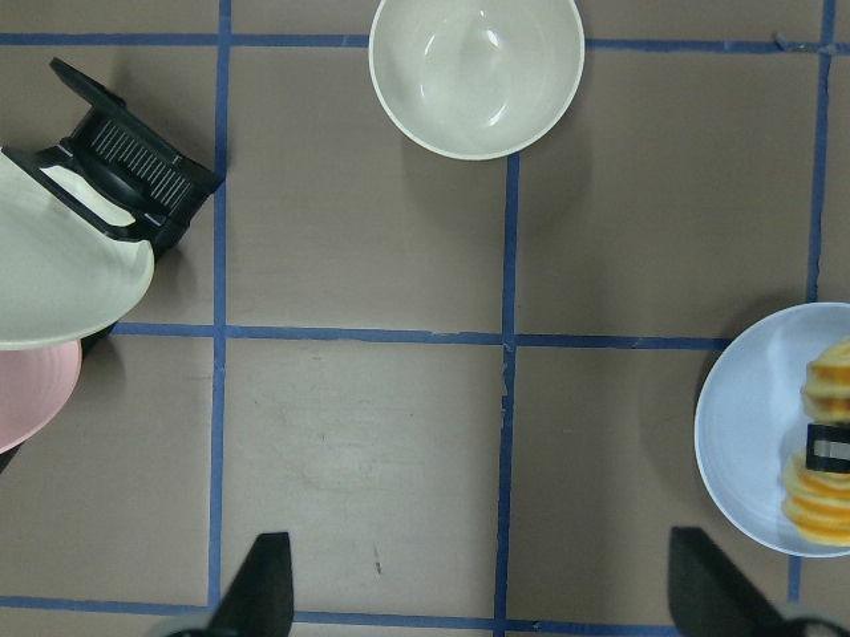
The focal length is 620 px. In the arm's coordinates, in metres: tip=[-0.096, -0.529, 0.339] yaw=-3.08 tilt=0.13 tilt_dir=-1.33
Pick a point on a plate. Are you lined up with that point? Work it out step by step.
Plate: pixel (751, 418)
Spot straight below the gripper: (457, 394)
Error right in the image: about 0.238 m
Error up in the image: about -0.026 m
Image right, in the arm's axes = (cos(yaw), sin(yaw)) = (cos(-3.08), sin(-3.08)) = (-0.998, -0.062)
Image up, in the arm's axes = (-sin(yaw), cos(yaw)) = (0.062, -0.998)
Move = error right * image right + error up * image up = 0.238 * (-0.998, -0.062) + (-0.026) * (0.062, -0.998) = (-0.239, 0.011) m
New position = tip + move = (-0.096, -0.529) + (-0.239, 0.011) = (-0.335, -0.518) m
Distance to move = sqrt((-0.239)^2 + 0.011^2) = 0.239 m
Lined up (within 0.02 m)? 0.239 >= 0.02, so no
